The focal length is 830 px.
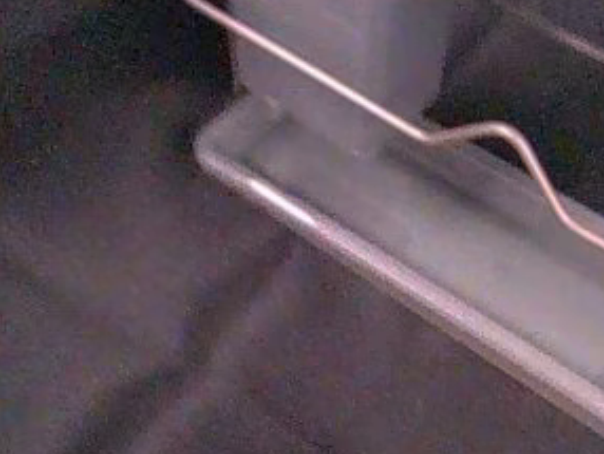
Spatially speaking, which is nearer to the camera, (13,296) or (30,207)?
(13,296)

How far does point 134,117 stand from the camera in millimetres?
339

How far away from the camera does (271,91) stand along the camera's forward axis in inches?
11.07

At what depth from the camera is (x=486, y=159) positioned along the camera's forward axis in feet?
1.033

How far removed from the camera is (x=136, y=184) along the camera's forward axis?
12.59 inches

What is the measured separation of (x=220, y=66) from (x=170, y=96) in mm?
26

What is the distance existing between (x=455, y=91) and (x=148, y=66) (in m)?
0.128

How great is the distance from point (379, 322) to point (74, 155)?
0.447 ft

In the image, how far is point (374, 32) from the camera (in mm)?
231

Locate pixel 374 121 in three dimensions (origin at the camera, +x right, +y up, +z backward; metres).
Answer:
(0.022, 0.032, -0.259)

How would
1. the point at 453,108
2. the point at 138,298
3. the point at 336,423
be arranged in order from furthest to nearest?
the point at 453,108 > the point at 138,298 > the point at 336,423

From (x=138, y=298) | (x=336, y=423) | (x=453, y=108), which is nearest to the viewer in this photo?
(x=336, y=423)

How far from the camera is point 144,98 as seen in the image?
345mm

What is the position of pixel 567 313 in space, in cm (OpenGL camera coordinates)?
(9.1, -3.0, -28.2)

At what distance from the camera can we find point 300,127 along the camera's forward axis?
326mm

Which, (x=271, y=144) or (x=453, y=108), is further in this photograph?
(x=453, y=108)

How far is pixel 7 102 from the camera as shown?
13.48 inches

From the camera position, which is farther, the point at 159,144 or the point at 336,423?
the point at 159,144

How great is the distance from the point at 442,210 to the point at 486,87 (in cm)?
7.6

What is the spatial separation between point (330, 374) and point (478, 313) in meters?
0.053

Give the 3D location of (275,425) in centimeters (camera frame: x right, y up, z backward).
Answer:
(-0.9, -6.5, -26.6)

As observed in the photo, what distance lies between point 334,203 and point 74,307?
0.100m

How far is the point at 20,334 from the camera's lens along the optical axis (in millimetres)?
284
